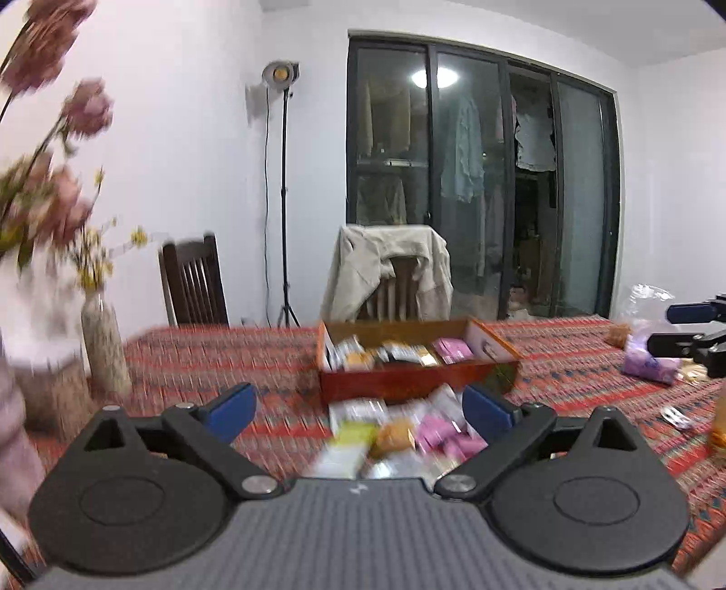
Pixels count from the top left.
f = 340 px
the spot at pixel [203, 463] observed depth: 2.6 in
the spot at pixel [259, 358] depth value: 26.1 in
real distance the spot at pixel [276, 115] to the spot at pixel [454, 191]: 54.4 in
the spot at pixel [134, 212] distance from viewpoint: 28.1 in
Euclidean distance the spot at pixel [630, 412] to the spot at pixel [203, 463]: 24.2 in
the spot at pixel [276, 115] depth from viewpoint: 68.1 in
